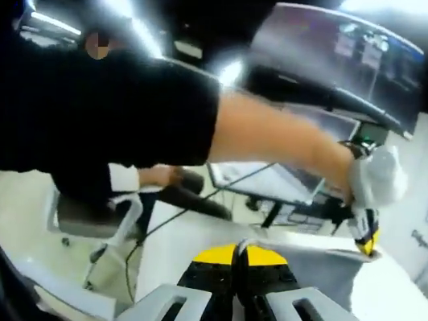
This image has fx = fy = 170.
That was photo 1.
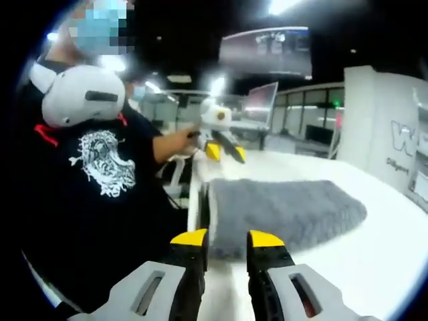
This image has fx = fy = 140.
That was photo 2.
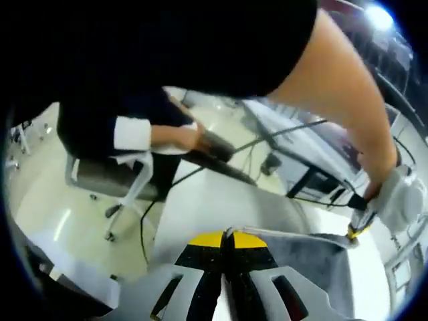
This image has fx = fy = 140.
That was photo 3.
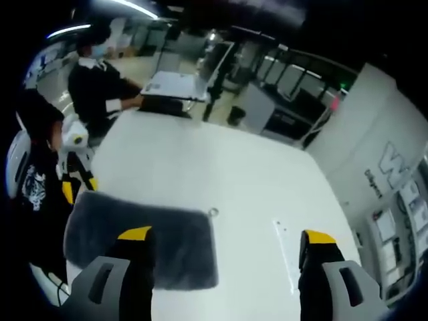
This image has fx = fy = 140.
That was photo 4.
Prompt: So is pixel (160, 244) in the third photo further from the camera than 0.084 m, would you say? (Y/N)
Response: Y

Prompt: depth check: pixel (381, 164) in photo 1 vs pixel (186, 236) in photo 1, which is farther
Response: pixel (186, 236) in photo 1

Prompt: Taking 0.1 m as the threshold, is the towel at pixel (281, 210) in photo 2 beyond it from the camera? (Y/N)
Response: Y

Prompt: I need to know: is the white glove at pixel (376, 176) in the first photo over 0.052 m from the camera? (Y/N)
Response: Y

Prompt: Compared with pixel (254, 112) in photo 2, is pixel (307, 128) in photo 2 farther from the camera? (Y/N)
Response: Y

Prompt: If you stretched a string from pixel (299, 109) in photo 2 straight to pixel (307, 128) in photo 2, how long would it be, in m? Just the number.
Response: 0.867

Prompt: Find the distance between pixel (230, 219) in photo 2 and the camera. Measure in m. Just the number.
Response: 0.187

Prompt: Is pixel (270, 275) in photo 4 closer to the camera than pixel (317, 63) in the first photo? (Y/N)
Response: Y

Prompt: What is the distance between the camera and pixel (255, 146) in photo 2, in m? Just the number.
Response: 0.887

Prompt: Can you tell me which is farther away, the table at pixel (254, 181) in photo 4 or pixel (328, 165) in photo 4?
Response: pixel (328, 165) in photo 4

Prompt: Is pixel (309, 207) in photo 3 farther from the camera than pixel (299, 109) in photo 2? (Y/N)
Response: N

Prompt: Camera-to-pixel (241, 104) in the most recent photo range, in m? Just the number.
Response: 2.685

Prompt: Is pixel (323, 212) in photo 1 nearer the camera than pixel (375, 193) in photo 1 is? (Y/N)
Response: N

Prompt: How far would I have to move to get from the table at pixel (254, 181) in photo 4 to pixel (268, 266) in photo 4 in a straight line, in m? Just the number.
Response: 0.290

